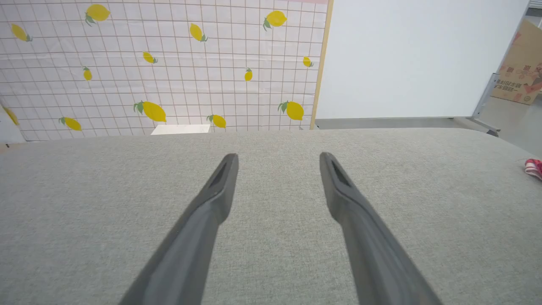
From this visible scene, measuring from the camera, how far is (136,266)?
17.3 cm

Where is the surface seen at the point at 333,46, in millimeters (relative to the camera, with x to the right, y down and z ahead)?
(303, -474, 982)

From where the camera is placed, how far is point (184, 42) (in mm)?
732

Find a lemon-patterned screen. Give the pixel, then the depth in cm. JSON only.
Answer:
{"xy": [161, 63], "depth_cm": 75.8}

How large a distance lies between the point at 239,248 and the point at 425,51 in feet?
4.428

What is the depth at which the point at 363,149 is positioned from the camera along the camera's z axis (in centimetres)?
35.9

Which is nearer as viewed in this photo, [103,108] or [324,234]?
[324,234]

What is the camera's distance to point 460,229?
0.717 feet

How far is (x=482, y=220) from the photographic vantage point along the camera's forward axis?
0.230 metres

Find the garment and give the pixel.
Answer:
[533,167]

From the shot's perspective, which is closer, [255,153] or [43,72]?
[255,153]

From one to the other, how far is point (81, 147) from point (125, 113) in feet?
1.921

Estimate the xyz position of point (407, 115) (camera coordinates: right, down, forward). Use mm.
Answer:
(844, -188, 1251)

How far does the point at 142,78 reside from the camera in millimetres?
776

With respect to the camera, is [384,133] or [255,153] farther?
[384,133]

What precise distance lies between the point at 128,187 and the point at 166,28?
0.666 meters

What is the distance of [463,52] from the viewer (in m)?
1.091

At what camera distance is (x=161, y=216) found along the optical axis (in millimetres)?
217

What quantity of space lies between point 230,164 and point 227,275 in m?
0.125
